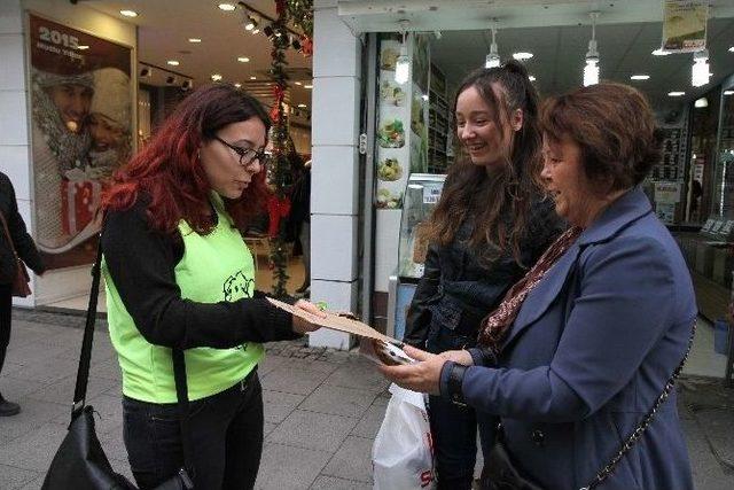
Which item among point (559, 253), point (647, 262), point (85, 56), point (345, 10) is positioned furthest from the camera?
point (85, 56)

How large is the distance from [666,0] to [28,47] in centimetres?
597

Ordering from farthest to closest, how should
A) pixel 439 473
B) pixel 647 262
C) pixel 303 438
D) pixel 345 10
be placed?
pixel 345 10
pixel 303 438
pixel 439 473
pixel 647 262

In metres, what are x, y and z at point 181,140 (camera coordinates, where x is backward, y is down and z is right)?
(-1.52, -0.27, -0.48)

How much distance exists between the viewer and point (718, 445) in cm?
357

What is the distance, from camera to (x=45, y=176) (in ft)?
21.0

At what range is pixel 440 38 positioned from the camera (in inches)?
268

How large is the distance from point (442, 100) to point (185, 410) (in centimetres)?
708

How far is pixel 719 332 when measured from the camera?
4.64 meters

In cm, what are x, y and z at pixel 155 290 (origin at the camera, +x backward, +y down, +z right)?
(-140, 11, -51)

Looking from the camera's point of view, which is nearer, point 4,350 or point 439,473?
point 439,473

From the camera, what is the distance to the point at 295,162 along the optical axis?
634 cm

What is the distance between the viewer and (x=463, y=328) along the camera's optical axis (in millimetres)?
1960

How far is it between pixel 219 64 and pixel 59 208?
5426 mm

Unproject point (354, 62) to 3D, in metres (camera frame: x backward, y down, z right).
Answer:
(-4.91, -1.53, -0.10)

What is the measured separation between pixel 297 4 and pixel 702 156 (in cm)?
969

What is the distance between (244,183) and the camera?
1656mm

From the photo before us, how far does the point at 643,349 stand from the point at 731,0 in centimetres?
363

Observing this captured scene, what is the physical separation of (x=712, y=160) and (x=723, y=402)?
7891 millimetres

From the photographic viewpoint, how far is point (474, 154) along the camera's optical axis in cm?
201

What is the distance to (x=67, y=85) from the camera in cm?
659

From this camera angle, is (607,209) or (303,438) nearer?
(607,209)
